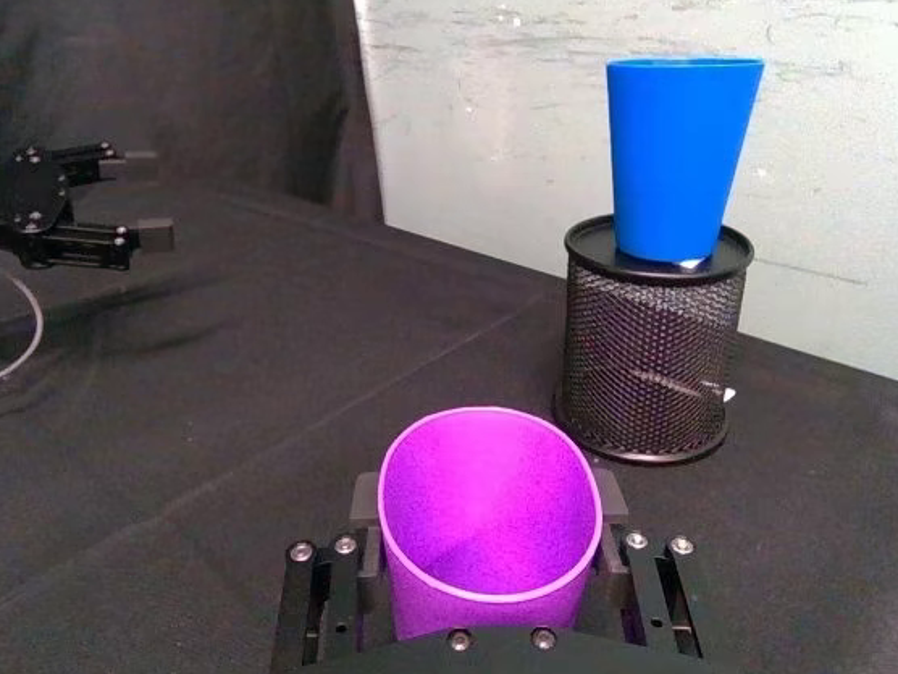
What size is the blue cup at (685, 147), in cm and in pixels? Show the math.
Real span ≈ 8.6 cm
Opposite edges: (685, 58), (685, 261)
Apparent span = 261 - 58 = 203 px
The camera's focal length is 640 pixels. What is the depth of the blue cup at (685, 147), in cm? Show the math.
Distance = focal length × real span / apparent span = 640 × 8.6 / 203 = 27.1 cm
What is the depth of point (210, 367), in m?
0.40
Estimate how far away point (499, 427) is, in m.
0.17
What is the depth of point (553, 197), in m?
0.84
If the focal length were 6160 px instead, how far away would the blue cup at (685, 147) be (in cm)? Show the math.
Distance = focal length × real span / apparent span = 6160 × 8.6 / 203 = 261.0 cm
